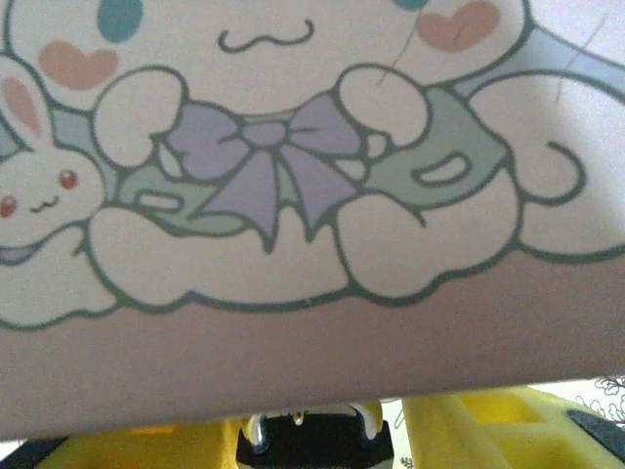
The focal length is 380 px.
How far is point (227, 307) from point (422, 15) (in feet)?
0.177

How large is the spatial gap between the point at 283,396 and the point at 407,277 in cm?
2.3

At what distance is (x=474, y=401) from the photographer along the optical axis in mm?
72

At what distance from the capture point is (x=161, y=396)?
5.0 cm

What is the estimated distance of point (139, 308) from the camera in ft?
0.171

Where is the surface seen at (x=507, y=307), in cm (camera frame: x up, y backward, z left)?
(-1.0, -5.0, -2.5)

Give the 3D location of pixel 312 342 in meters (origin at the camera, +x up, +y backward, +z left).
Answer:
(-0.014, -0.050, 0.000)

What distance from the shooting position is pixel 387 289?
0.168ft

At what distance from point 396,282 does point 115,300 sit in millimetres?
39

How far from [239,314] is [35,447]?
38mm

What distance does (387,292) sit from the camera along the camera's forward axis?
2.01 inches

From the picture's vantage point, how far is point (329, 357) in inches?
1.96

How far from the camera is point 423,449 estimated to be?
7.7cm

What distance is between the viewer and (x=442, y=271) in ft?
0.169
